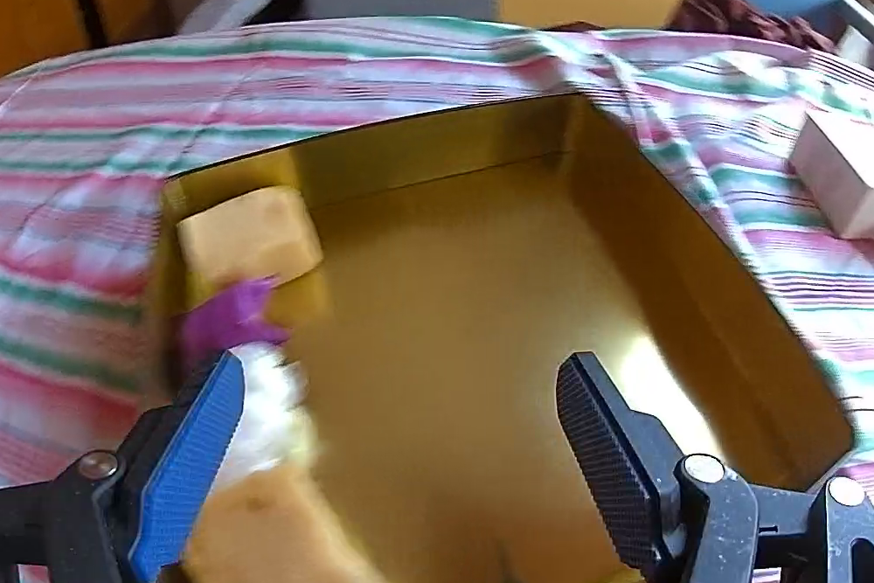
[request] Give me the direct distance from the white box at (850, 166) to the small sponge chunk at (259, 233).
1: 40.5 cm
2: 87.4 cm
3: 18.8 cm
4: 188.5 cm
[reply] 1
[request] Quick one: is the small sponge chunk at (259, 233) under 10 cm wide?
1: No
2: Yes
[reply] 2
[request] What depth would a depth sensor at the camera report for the white box at (850, 166)?
1: 55.3 cm
2: 28.6 cm
[reply] 2
